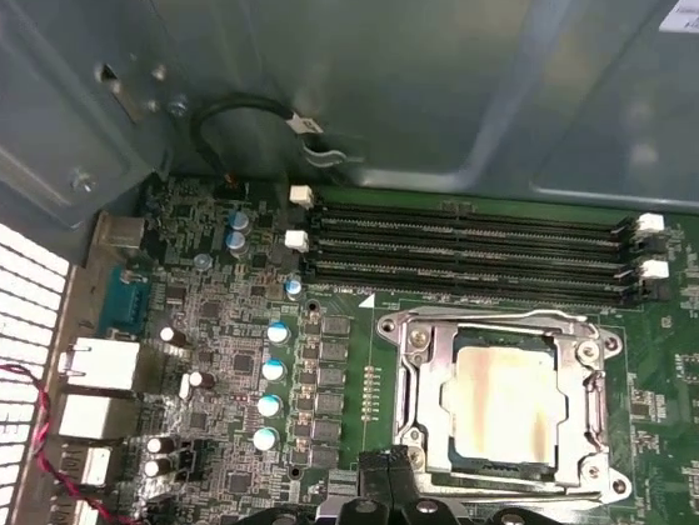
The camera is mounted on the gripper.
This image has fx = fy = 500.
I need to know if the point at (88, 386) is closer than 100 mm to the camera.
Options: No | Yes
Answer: No
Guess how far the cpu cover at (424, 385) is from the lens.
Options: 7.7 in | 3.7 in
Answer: 7.7 in
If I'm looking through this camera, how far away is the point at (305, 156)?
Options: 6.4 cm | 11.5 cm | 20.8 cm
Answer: 20.8 cm
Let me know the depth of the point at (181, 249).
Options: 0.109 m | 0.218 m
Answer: 0.218 m
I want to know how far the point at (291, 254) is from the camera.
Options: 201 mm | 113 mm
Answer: 201 mm
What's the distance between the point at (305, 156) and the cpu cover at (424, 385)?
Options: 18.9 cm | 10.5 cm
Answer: 10.5 cm
